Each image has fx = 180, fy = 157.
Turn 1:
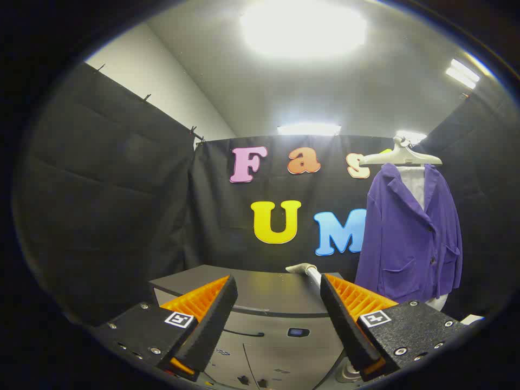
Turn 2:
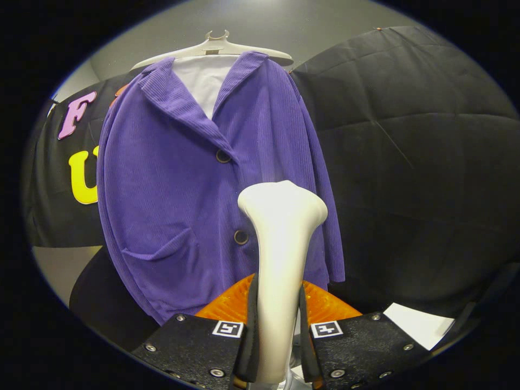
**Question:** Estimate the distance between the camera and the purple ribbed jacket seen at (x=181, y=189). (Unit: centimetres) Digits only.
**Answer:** 22.5

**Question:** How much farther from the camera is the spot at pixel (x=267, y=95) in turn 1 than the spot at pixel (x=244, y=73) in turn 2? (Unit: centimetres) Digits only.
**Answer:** 174.8

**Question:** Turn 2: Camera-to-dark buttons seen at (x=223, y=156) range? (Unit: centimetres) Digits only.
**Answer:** 23.0

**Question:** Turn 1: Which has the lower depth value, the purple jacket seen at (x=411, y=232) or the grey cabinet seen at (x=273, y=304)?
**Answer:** grey cabinet

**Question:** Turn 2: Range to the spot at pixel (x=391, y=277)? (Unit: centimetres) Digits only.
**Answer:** 47.1

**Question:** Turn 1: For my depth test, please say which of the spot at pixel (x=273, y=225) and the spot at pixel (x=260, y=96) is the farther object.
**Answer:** spot at pixel (x=260, y=96)

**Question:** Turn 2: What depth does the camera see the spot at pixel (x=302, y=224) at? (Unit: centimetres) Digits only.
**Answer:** 13.6

